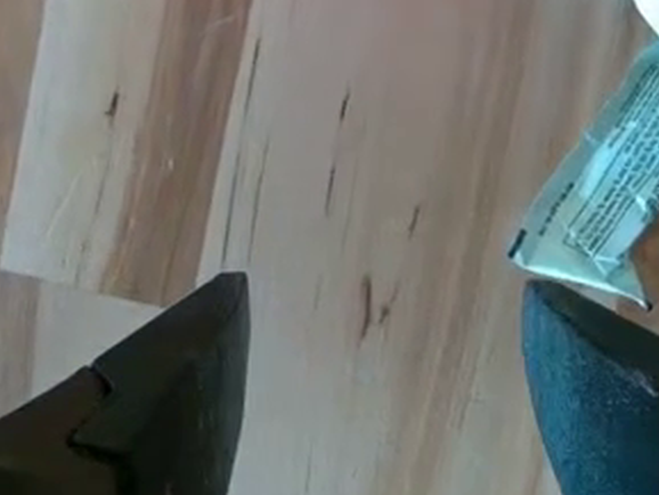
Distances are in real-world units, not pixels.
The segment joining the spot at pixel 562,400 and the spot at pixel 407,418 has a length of 2.6 inches.
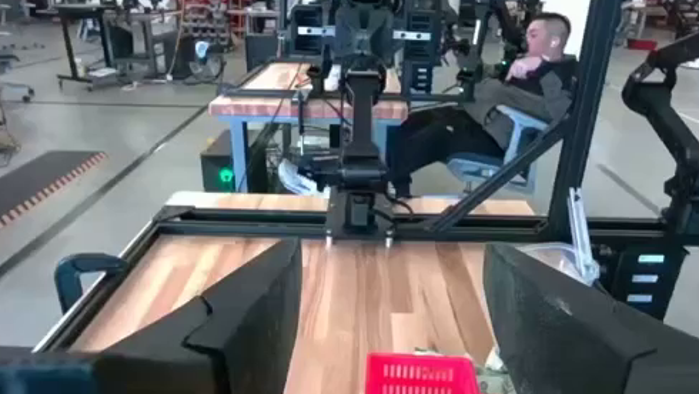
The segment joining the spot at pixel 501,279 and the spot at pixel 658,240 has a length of 34.6 inches.
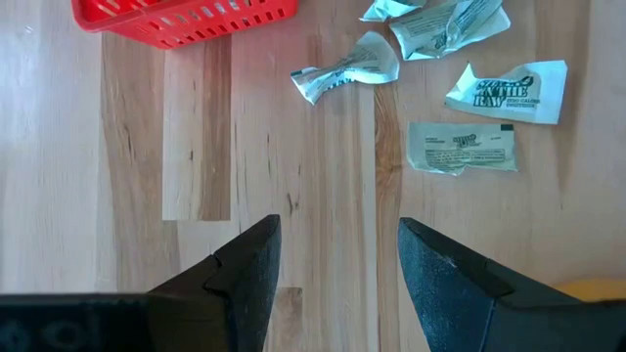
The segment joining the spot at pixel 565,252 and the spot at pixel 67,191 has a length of 11.9 inches.
